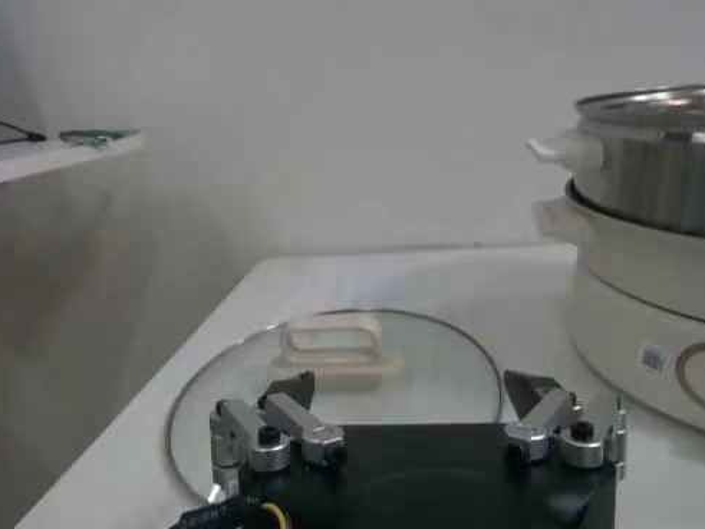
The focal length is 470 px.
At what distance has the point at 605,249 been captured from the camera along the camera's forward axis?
13.53 inches

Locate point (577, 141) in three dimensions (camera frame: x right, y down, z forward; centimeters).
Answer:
(16.9, -9.2, 34.2)

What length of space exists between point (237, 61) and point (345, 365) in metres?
0.491

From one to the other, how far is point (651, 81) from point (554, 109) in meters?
0.123

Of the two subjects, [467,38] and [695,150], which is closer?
[695,150]

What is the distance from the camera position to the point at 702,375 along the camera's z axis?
29.4 cm

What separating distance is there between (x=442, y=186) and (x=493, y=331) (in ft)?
0.907

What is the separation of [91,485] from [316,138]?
0.506 meters

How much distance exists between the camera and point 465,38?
60.9 centimetres

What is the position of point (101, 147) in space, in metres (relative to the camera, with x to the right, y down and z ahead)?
(-0.280, -0.131, 0.547)

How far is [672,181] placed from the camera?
0.279 meters

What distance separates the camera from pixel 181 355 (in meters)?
0.508

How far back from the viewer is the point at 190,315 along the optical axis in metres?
0.846

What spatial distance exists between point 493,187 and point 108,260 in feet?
2.135

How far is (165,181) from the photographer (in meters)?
0.765

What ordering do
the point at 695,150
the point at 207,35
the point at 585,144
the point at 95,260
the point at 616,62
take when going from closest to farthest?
the point at 695,150 < the point at 585,144 < the point at 616,62 < the point at 207,35 < the point at 95,260

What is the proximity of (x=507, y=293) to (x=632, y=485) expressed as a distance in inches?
11.44

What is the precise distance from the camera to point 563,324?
0.474 metres

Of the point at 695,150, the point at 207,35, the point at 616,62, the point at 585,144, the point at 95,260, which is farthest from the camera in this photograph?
the point at 95,260

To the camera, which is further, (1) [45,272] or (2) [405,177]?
(1) [45,272]

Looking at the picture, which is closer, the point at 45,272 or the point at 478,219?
the point at 478,219

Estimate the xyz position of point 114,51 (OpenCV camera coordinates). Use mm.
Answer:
(-343, -308, 706)

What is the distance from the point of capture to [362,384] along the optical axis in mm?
418
